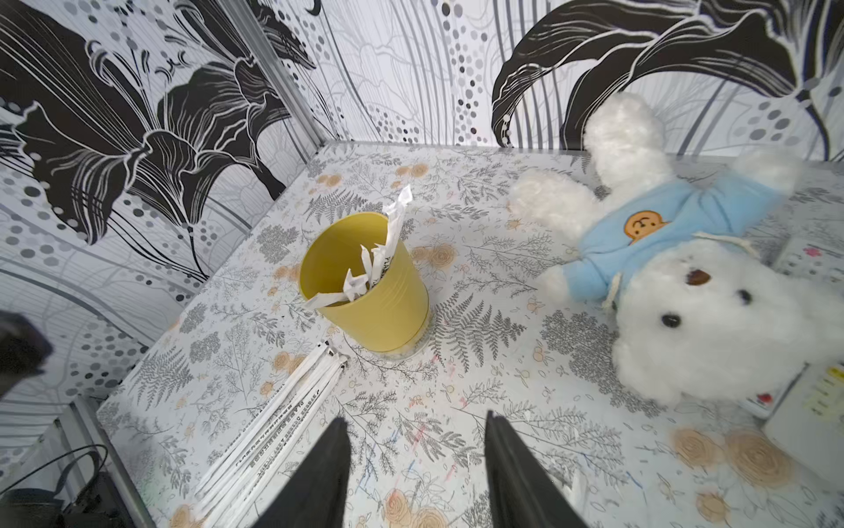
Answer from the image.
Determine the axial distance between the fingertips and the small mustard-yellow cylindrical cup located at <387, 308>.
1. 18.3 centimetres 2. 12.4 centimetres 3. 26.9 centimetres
1
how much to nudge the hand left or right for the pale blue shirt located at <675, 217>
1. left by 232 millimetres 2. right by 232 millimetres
2
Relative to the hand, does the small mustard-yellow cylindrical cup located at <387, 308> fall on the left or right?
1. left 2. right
1
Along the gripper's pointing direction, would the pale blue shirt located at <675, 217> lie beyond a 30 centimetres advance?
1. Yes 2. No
2
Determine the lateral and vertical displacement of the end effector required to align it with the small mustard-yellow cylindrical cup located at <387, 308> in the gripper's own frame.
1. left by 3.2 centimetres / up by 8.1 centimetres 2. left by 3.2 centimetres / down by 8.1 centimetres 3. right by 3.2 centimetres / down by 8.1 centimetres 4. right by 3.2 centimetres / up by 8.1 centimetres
2
